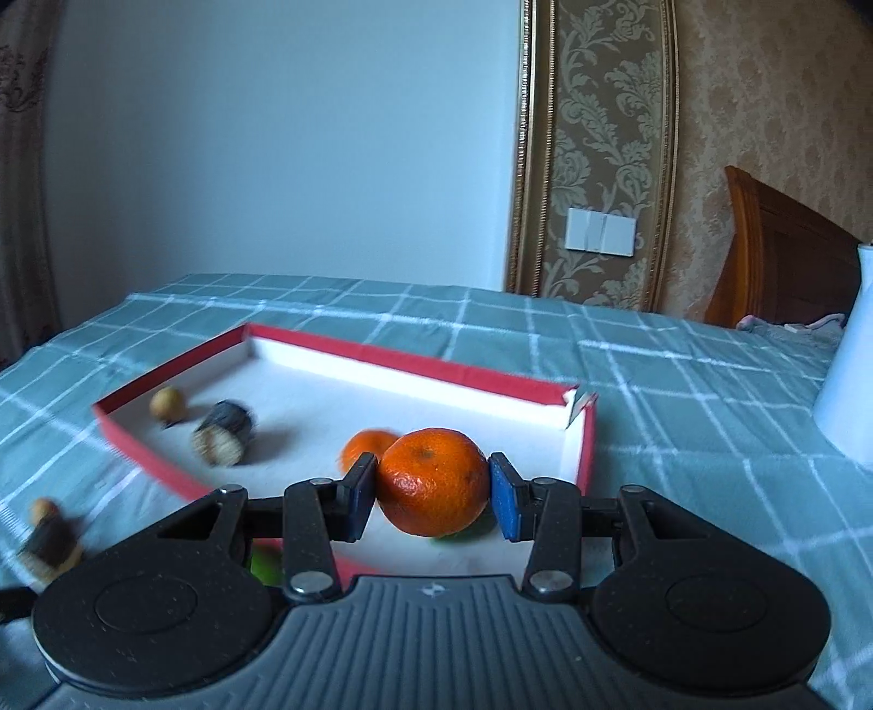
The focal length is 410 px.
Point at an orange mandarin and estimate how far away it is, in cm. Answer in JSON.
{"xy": [433, 481], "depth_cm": 12.4}
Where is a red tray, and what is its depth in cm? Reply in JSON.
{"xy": [349, 349], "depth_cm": 34.9}
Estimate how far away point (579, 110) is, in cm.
70.4
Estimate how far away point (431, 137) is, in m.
0.78
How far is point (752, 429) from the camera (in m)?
0.30
